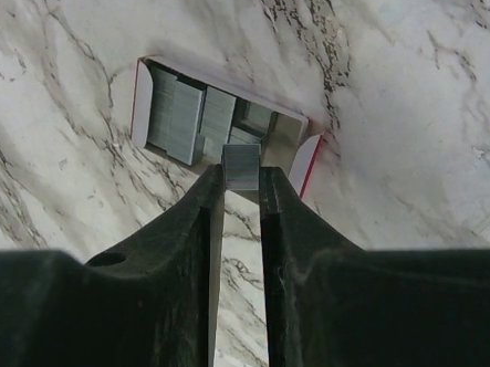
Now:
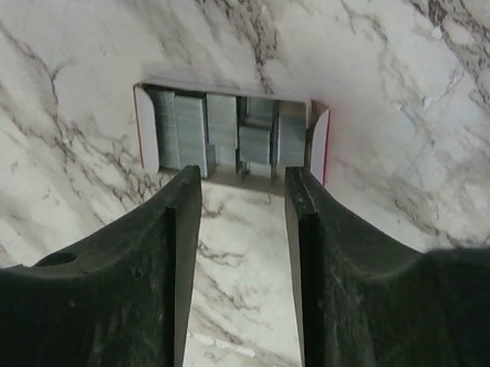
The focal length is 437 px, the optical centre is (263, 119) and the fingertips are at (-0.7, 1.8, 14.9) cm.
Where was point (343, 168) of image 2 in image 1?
[407, 210]
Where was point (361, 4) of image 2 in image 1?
[450, 38]
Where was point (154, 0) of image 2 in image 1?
[222, 13]
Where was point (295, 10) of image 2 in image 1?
[375, 37]
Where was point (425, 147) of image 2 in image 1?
out of view
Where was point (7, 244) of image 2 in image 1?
[48, 237]
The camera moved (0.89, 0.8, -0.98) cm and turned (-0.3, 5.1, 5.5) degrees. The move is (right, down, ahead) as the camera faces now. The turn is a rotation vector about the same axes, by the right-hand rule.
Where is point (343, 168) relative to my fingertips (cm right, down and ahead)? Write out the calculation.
Match in image 1: (407, 210)
Lens distortion: small
Without the rotation = (407, 210) rotated by (0.3, -5.1, -5.5) degrees = (373, 193)
Parallax in x = 373 − 343 = 30 px
Pixels from centre = 373 − 263 = 110 px
Depth = (focal length × move right − pixels from centre × move ahead) ÷ parallax = (437 × 0.89 − 110 × (-0.98)) ÷ 30 = (388.93 − (-107.8)) ÷ 30 = 496.73 ÷ 30 = 16.6 cm
Right of the camera = (x − centre x) × depth ÷ focal length = (343 − 263) × 16.6 ÷ 437 = 3.0 cm
Down from the camera = (y − centre y) × depth ÷ focal length = (168 − 119) × 16.6 ÷ 437 = 1.9 cm
Offset = (right, down, depth) − fingertips = (3.0, 1.9, 16.6) − (-0.7, 1.8, 14.9) = (3.7, 0.1, 1.7) cm
Is that point where the fingertips would close? maybe
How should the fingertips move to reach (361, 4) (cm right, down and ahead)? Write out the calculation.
Match in image 1: (450, 38)
Lens distortion: small
Without the rotation = (450, 38) rotated by (0.3, -5.1, -5.5) degrees = (397, 23)
Parallax in x = 397 − 361 = 36 px
Pixels from centre = 397 − 263 = 134 px
Depth = (focal length × move right − pixels from centre × move ahead) ÷ parallax = (437 × 0.89 − 134 × (-0.98)) ÷ 36 = (388.93 − (-131.32)) ÷ 36 = 520.25 ÷ 36 = 14.5 cm
Right of the camera = (x − centre x) × depth ÷ focal length = (361 − 263) × 14.5 ÷ 437 = 3.3 cm
Down from the camera = (y − centre y) × depth ÷ focal length = (4 − 119) × 14.5 ÷ 437 = -3.8 cm
Offset = (right, down, depth) − fingertips = (3.3, -3.8, 14.5) − (-0.7, 1.8, 14.9) = (4.0, -5.6, -0.4) cm
Is that point where the fingertips would close? no
